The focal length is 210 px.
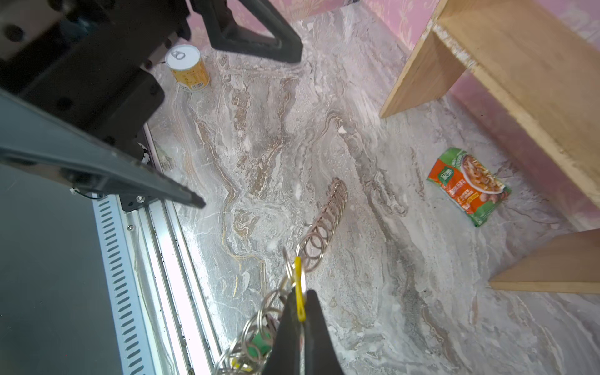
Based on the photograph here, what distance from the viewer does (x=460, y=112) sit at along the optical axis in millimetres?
540

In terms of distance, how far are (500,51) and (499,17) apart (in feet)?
0.263

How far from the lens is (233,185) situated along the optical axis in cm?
43.0

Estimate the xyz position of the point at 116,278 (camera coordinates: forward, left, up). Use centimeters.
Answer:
(35.5, 31.2, -15.2)

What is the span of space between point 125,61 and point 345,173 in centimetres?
39.1

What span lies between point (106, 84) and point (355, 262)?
38.9 cm

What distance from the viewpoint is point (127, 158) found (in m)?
0.081

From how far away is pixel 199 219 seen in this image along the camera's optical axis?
400 millimetres

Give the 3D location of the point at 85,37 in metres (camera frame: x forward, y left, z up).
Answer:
(0.102, 0.105, 0.066)

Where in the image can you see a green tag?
(260, 341)

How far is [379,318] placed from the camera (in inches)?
14.01

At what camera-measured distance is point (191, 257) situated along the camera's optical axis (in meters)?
0.375

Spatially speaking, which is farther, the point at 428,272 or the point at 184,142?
the point at 184,142

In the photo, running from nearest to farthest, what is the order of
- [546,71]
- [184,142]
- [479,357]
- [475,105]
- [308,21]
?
1. [546,71]
2. [479,357]
3. [184,142]
4. [475,105]
5. [308,21]

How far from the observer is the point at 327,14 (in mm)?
662

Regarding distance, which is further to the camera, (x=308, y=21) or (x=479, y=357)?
(x=308, y=21)

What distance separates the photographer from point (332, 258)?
15.25 inches

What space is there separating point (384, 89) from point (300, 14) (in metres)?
0.384
